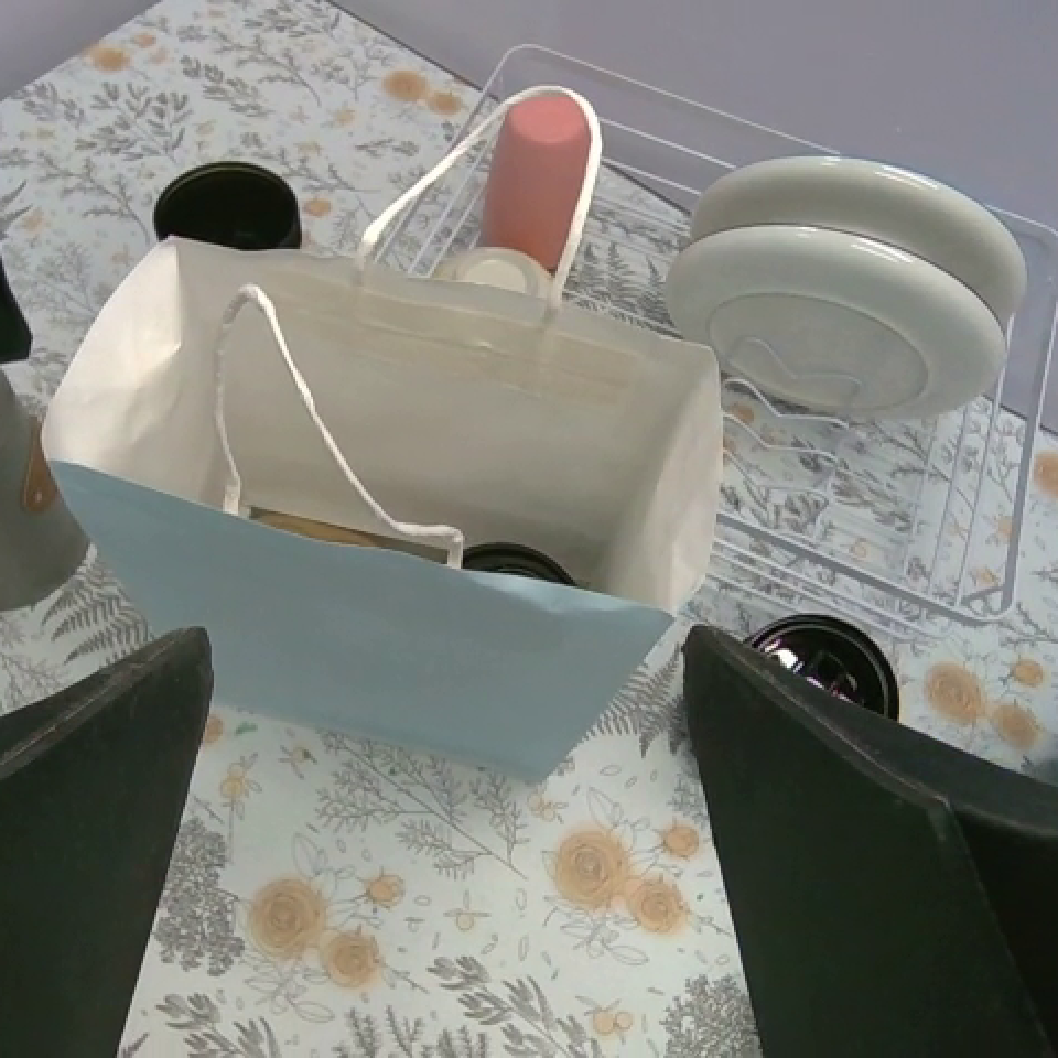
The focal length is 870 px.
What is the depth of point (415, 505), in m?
0.462
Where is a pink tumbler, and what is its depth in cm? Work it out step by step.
Pixel: (543, 144)
Edges: (492, 164), (581, 190)
Span in pixels = sqrt((581 - 492)**2 + (190 - 164)**2) = 93 px
True span ~ 6.3 cm
Distance = focal length * true span / span in pixels = 870 * 6.3 / 93 = 58.9 cm
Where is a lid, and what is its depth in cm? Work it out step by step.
Pixel: (821, 649)
Edges: (775, 623), (898, 691)
Span in pixels = sqrt((898 - 775)**2 + (691 - 623)**2) = 141 px
True span ~ 7.3 cm
Distance = focal length * true span / span in pixels = 870 * 7.3 / 141 = 45.0 cm
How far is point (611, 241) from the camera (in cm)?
69.4
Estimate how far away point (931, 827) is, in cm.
7.2
